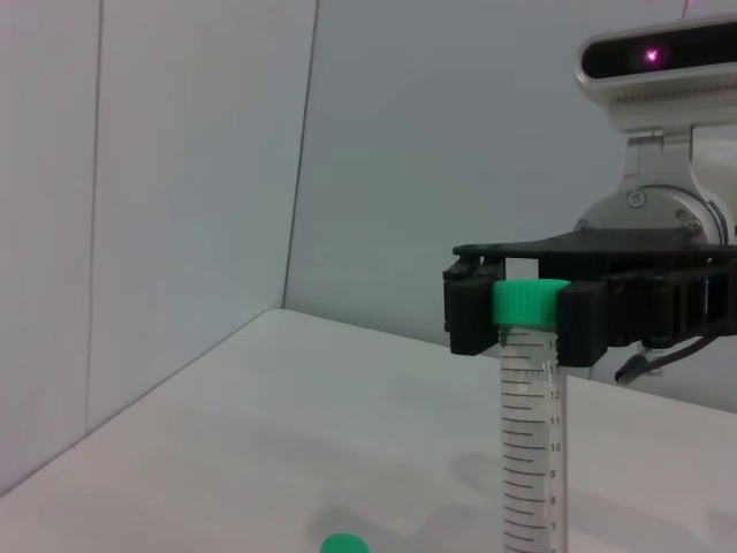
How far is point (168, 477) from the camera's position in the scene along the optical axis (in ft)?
1.593

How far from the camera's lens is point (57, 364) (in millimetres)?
470

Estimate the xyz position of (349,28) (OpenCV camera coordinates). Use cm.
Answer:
(-1.3, -28.3, 79.4)

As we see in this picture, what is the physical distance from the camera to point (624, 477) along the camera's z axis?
58.4cm

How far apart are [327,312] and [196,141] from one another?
1.107ft

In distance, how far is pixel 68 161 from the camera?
0.439m

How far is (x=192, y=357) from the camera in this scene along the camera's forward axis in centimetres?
66.3

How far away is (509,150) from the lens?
0.769 metres

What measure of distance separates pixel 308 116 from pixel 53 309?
1.475ft

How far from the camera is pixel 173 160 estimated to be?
0.559 m

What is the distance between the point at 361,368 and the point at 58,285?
0.336 m

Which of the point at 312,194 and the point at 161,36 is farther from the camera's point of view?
the point at 312,194

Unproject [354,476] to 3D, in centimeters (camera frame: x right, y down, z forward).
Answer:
(-0.5, 14.6, 52.3)

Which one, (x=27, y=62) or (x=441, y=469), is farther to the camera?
(x=441, y=469)

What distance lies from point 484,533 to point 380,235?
0.422m

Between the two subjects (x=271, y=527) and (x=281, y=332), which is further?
(x=281, y=332)

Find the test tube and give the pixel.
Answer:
[531, 438]

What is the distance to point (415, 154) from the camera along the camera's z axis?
2.625 ft
